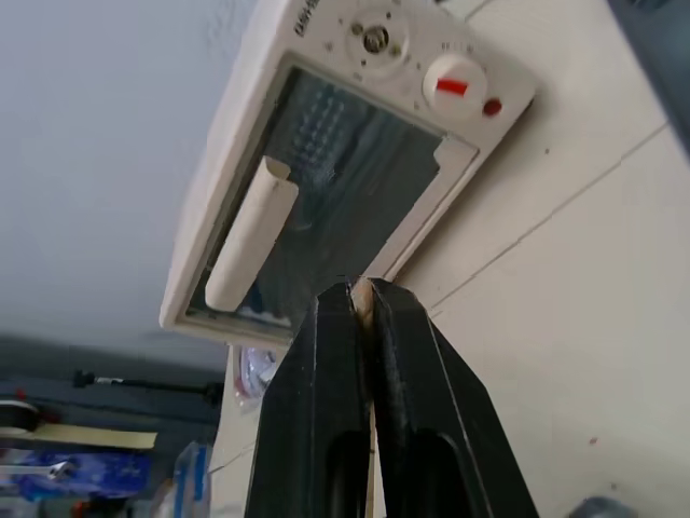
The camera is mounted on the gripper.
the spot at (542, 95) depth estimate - 30 centimetres
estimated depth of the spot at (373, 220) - 35 centimetres
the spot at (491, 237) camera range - 32 centimetres
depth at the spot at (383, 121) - 29 centimetres
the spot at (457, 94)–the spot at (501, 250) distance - 11 centimetres
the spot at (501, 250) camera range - 30 centimetres
